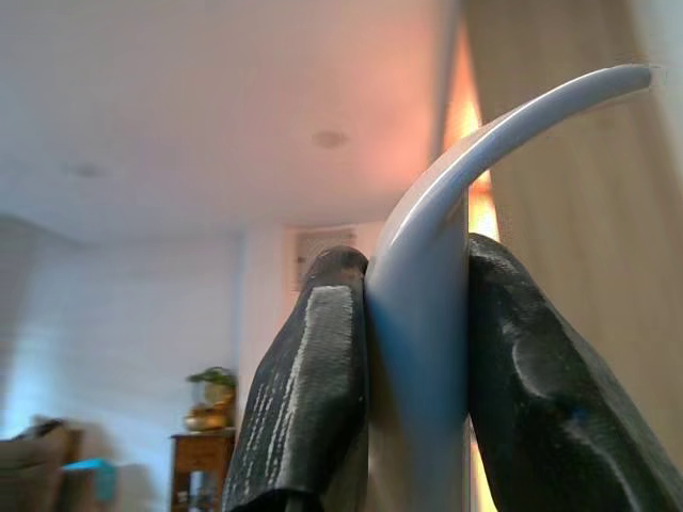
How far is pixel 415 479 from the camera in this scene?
0.081 meters

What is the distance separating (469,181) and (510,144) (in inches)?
0.42

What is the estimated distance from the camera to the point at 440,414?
0.075 metres

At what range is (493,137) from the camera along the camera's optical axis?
0.245 feet

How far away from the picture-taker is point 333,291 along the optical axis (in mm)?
72

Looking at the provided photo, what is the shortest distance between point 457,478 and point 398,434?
0.54 inches

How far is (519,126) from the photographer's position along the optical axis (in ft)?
0.239

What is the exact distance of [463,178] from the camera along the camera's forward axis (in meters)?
0.073

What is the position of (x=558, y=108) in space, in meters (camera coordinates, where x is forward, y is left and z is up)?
(0.071, -0.035, 0.023)

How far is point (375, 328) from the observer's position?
0.241 ft

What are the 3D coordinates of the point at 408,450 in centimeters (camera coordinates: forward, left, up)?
(8.1, -1.2, -3.8)

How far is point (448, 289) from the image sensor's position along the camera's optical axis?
7.3 centimetres

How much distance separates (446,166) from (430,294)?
2.2 cm

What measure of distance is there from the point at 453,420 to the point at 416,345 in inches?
0.63

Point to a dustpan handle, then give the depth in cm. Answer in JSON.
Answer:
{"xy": [427, 268], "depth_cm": 7.3}
